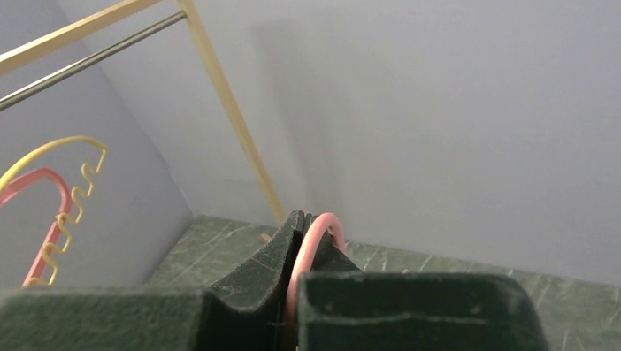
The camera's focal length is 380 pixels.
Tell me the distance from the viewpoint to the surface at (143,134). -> 92cm
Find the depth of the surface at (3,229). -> 69cm
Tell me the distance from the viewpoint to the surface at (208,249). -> 96cm
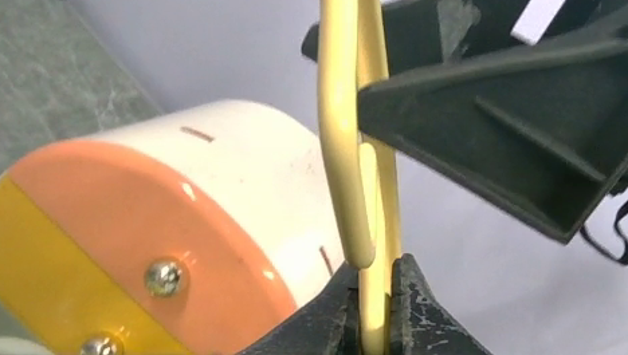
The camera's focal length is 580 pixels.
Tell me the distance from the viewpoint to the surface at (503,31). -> 23cm
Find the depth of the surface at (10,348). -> 36cm
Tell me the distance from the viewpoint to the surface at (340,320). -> 10cm
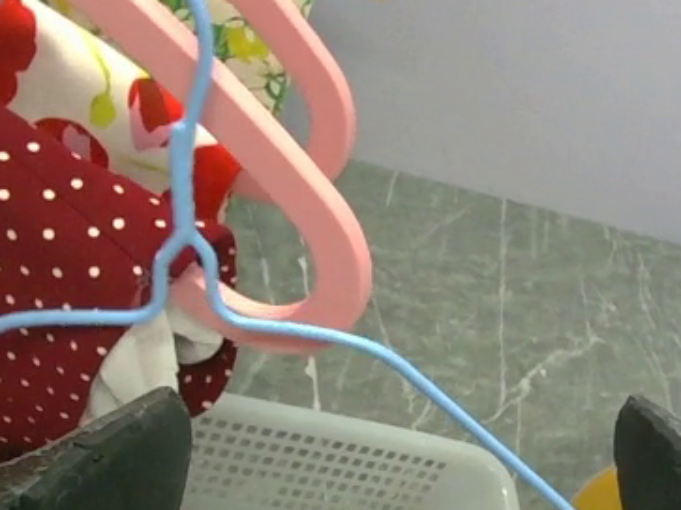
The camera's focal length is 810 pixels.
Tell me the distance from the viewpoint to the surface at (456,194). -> 96cm
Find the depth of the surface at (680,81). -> 88cm
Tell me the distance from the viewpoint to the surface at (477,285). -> 88cm
